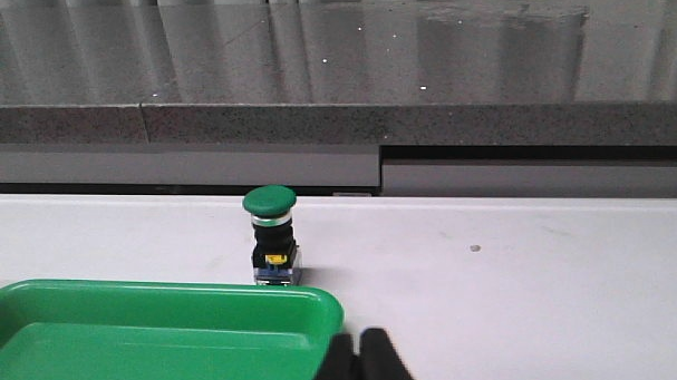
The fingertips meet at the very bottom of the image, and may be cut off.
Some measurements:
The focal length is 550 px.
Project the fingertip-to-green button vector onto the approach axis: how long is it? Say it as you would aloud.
Twenty-seven centimetres
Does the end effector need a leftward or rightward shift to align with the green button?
Left
